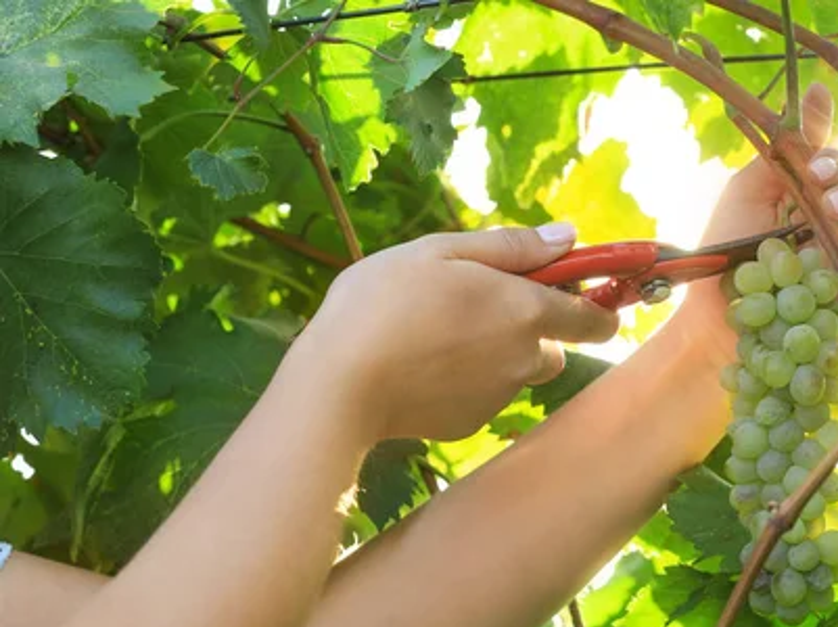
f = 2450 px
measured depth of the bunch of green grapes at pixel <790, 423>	46.0in
